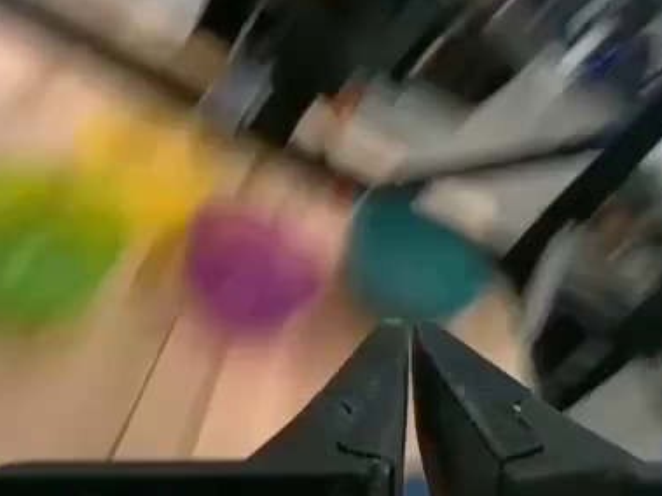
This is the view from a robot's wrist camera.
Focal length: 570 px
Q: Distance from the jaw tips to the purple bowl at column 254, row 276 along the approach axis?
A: ~0.364 m.
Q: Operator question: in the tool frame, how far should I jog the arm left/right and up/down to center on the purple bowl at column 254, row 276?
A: 0.103 m left, 0.142 m down.
